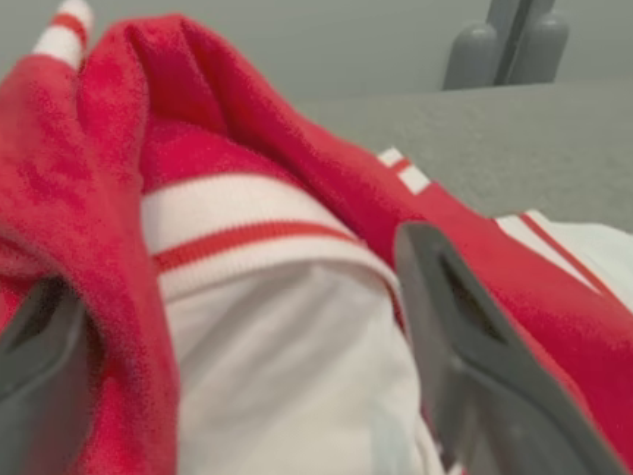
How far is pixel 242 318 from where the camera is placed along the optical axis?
12.5cm

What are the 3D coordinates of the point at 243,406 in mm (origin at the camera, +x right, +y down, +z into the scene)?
(-13, 31, 133)

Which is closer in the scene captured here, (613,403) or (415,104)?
(613,403)

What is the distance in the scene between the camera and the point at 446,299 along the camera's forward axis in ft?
0.29

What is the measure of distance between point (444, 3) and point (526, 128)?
1.055 feet

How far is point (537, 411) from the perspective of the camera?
75 millimetres

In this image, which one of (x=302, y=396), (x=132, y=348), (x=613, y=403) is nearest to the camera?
(x=132, y=348)

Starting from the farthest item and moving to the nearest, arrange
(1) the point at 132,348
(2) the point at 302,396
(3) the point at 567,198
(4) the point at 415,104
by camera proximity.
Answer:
(4) the point at 415,104 > (3) the point at 567,198 > (2) the point at 302,396 > (1) the point at 132,348

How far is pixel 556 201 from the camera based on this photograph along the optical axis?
27.5cm

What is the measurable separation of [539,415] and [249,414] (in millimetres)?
70

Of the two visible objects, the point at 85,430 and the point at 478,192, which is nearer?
the point at 85,430

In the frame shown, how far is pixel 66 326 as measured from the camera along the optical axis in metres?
0.08

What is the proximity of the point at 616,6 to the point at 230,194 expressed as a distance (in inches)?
25.45

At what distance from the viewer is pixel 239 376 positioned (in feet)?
0.42

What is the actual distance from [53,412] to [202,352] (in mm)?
47

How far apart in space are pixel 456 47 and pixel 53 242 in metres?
0.59

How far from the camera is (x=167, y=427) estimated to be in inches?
3.66

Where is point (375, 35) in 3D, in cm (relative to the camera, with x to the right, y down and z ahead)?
(5.0, -17.2, 60.6)

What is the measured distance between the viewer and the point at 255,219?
121 mm

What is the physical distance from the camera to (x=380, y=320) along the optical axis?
0.455 feet

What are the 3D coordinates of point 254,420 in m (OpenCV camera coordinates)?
(-0.012, 0.034, 0.135)

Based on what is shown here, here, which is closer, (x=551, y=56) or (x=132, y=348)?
(x=132, y=348)
